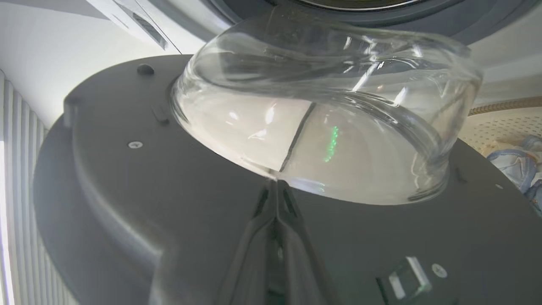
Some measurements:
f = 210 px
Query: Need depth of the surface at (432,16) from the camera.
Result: 26.6 centimetres.
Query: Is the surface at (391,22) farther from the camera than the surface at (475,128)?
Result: No.
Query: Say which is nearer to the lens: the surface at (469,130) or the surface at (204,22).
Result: The surface at (204,22).
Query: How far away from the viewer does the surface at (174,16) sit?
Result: 27.8 centimetres.
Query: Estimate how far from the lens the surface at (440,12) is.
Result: 25.8 centimetres.
